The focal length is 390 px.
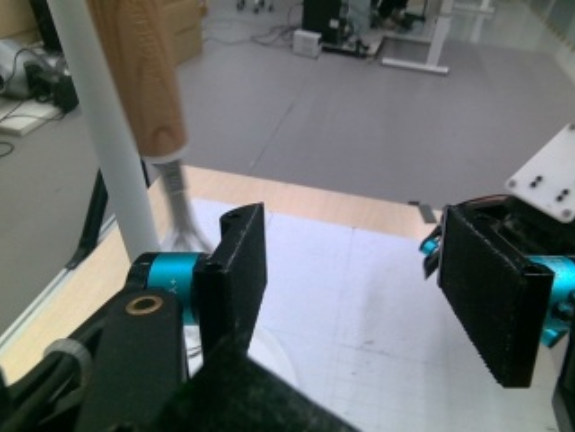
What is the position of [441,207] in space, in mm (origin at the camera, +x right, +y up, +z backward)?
(663, 35, -1635)

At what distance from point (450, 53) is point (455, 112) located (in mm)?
1273

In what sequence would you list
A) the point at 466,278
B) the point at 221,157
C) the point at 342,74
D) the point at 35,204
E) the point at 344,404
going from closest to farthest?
the point at 466,278
the point at 344,404
the point at 35,204
the point at 221,157
the point at 342,74

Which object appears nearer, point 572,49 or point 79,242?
point 79,242

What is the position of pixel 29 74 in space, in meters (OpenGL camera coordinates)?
(-1.264, 0.695, -2.006)

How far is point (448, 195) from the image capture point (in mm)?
1709

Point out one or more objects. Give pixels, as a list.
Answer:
- handle (137,78)

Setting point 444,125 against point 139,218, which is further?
point 444,125

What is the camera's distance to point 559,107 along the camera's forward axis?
8.389 feet

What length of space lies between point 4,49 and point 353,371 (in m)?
2.325

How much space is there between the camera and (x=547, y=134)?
2.230 meters

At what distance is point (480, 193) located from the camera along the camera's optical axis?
5.670ft

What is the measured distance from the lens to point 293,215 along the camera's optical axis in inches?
23.80

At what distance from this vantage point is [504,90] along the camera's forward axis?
272.9cm

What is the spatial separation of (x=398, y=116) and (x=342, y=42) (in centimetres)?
114.3

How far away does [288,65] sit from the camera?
2836 millimetres

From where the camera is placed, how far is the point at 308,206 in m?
0.626

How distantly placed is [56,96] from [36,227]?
88.8 centimetres
